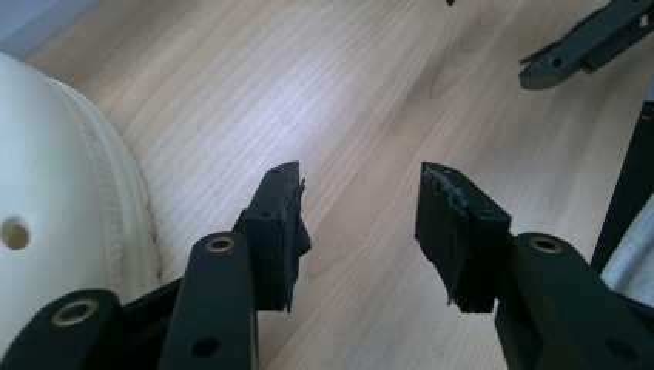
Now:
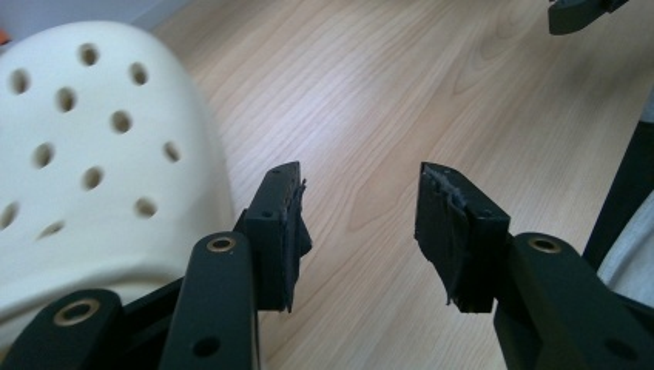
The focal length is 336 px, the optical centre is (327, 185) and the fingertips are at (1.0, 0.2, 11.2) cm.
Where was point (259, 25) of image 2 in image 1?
[191, 26]
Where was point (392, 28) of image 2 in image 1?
[355, 21]
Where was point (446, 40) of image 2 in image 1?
[420, 32]
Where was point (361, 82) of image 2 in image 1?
[320, 88]
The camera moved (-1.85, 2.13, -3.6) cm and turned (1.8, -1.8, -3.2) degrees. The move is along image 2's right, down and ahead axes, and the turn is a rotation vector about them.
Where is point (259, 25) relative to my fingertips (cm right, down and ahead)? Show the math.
Same point in image 1: (191, 26)
Lens distortion: small
With the camera's turn undone = (191, 26) rotated by (-1.8, 1.8, 3.2) degrees = (213, 34)
Shift in x = 213 − 259 = -46 px
Pixels from centre = 213 − 327 = -114 px
Depth = (focal length × move right − pixels from centre × move ahead) ÷ shift = (336 × (-1.85) − (-114) × (-3.6)) ÷ (-46) = (-621.6 − 410.4) ÷ (-46) = -1032 ÷ (-46) = 22.4 cm
Right of the camera = (x − centre x) × depth ÷ focal length = (259 − 327) × 22.4 ÷ 336 = -4.5 cm
Down from the camera = (y − centre y) × depth ÷ focal length = (25 − 185) × 22.4 ÷ 336 = -10.7 cm
Offset = (right, down, depth) − fingertips = (-4.5, -10.7, 22.4) − (1.0, 0.2, 11.2) = (-5.5, -10.9, 11.2) cm
If I closed now, would that point be between the fingertips? no
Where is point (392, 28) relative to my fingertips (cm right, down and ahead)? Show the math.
Same point in image 1: (355, 21)
Lens distortion: small
With the camera's turn undone = (355, 21) rotated by (-1.8, 1.8, 3.2) degrees = (374, 35)
Shift in x = 374 − 392 = -18 px
Pixels from centre = 374 − 327 = 47 px
Depth = (focal length × move right − pixels from centre × move ahead) ÷ shift = (336 × (-1.85) − 47 × (-3.6)) ÷ (-18) = (-621.6 − (-169.2)) ÷ (-18) = -452.4 ÷ (-18) = 25.1 cm
Right of the camera = (x − centre x) × depth ÷ focal length = (392 − 327) × 25.1 ÷ 336 = 4.9 cm
Down from the camera = (y − centre y) × depth ÷ focal length = (28 − 185) × 25.1 ÷ 336 = -11.7 cm
Offset = (right, down, depth) − fingertips = (4.9, -11.7, 25.1) − (1.0, 0.2, 11.2) = (3.9, -11.9, 13.9) cm
If I closed now, would that point be between the fingertips? no
